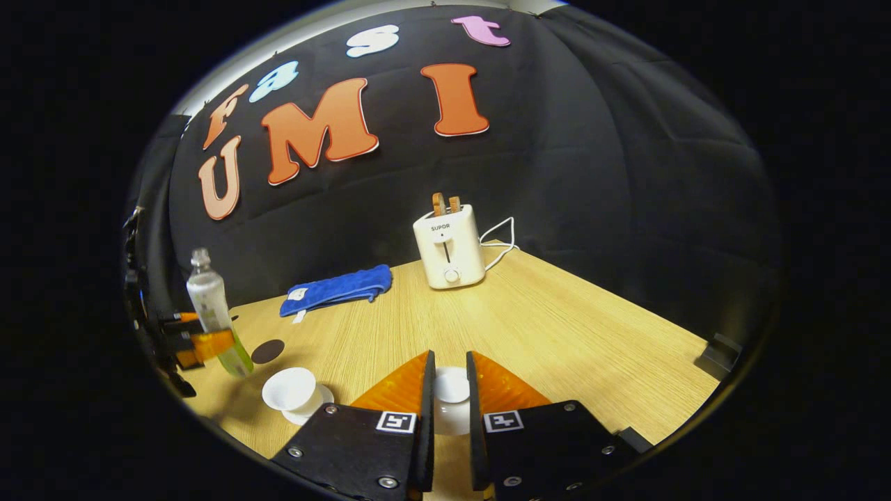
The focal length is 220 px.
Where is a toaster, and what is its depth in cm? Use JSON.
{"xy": [448, 245], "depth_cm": 43.0}
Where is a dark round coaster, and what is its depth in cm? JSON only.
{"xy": [268, 351], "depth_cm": 31.5}
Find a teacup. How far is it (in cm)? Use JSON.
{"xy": [291, 391], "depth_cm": 14.9}
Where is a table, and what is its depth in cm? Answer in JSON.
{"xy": [557, 327], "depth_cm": 26.0}
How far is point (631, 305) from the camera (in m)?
0.24
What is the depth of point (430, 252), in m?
0.45
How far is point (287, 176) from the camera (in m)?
0.51
